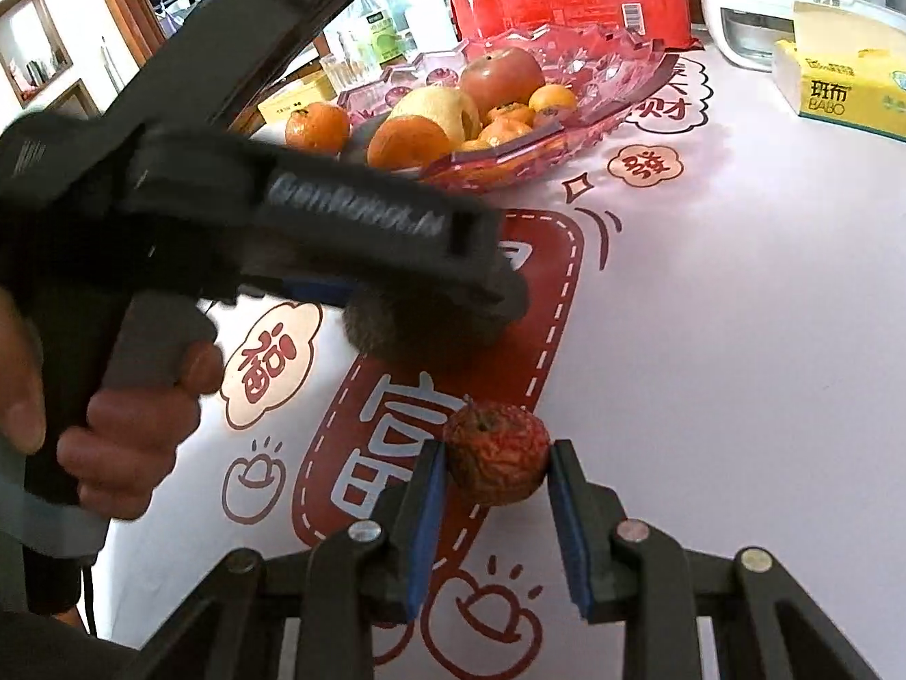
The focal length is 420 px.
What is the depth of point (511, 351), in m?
0.18
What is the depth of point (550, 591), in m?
0.12
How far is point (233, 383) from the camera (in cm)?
21.9
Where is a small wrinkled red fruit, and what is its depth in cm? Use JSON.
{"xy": [496, 453], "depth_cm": 11.0}
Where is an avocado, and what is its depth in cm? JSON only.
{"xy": [393, 337], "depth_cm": 15.8}
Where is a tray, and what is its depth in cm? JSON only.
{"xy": [564, 77], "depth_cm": 29.4}
